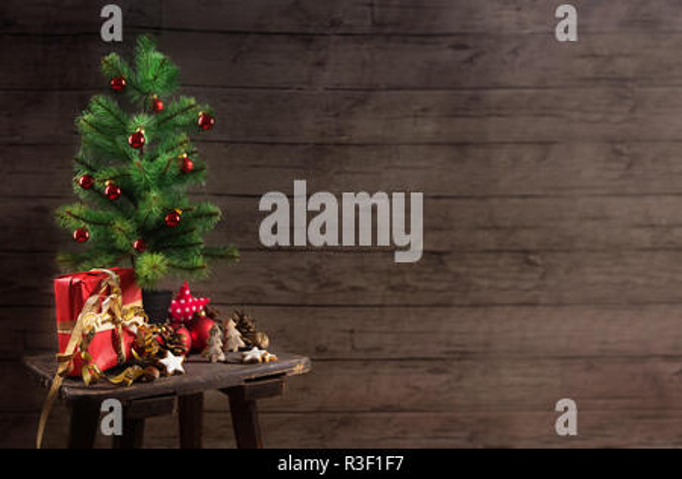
0.3 feet wide hole, the wooden stool leg at (244, 420) pass or not
Write 1 for yes and 0 for no.

1

How wide does the red gift box at (75, 305) measure in feet? Digits only.

0.5

Teleop here, how wide is the gold ribbon bow at (85, 334) so I can set the jaws in feet? Digits only.

0.4

Estimate, in the real 3D scene, the distance from the gold ribbon bow at (85, 334) to the red gift box at (75, 305). Measure in feet. Digits only.

0.2

Give me a length estimate for the wooden stool at (167, 393). Measure in feet. Digits only.

1.5

How long is the gold ribbon bow at (85, 334) in feet? Digits only.

1.0

how long the artificial christmas tree at (141, 176) in real life
Measure in feet. Digits only.

1.6

